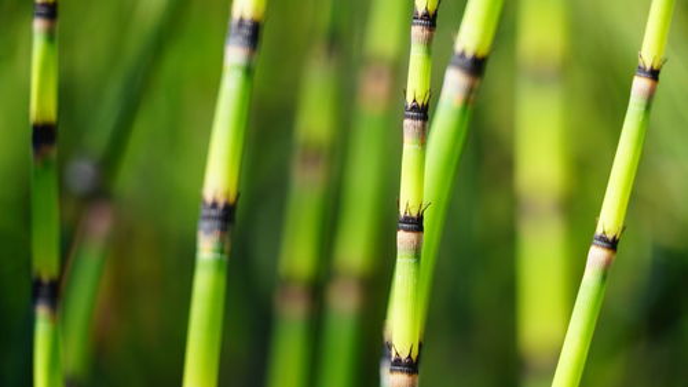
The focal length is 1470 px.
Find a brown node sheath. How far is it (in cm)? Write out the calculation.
Pixel: (416, 121)
Edge pixels: (414, 139), (416, 101)
Span in the image = √((416 - 414)² + (139 - 101)²) = 38 px
Physical span ≈ 1.2 cm
Distance from the camera = focal length × physical span / span in the image = 1470 × 1.2 / 38 = 46.4 cm
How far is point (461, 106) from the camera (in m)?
0.52
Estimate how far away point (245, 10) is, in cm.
50.4
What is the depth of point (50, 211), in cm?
52.4
